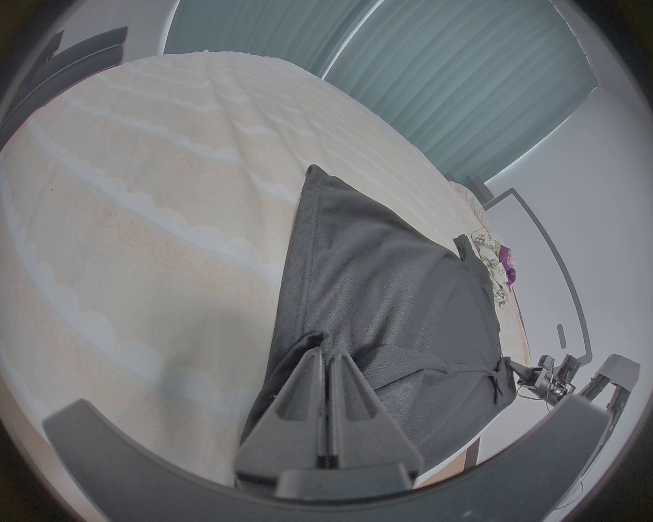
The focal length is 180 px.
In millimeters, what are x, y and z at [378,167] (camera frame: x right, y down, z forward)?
(106, -190, 324)

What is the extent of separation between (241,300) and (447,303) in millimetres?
244

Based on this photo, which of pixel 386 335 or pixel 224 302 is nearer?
pixel 224 302

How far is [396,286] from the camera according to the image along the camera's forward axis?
0.515 ft

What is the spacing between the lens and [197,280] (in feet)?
0.281

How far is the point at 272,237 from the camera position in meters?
0.125

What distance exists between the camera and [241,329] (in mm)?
88

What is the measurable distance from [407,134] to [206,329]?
176.1 centimetres

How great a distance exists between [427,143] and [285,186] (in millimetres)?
1727

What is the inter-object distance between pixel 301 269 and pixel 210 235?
64mm

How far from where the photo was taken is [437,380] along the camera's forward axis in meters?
0.129

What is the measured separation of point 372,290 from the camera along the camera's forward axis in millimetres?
141

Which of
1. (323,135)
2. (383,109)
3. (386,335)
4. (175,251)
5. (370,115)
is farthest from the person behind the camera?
(383,109)

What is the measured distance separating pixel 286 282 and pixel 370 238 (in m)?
0.096

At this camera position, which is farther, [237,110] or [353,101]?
[353,101]

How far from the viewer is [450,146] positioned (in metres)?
1.213

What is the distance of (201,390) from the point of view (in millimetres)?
63

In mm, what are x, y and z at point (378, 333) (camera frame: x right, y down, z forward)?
(39, 54, 123)

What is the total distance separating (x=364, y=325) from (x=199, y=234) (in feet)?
0.416

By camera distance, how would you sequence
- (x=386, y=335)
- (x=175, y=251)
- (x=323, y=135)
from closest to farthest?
1. (x=175, y=251)
2. (x=386, y=335)
3. (x=323, y=135)

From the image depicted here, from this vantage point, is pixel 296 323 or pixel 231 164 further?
pixel 231 164

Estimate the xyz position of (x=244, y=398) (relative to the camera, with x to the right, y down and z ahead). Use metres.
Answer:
(-0.042, 0.070, 0.071)

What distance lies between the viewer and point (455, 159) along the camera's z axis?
130.9cm
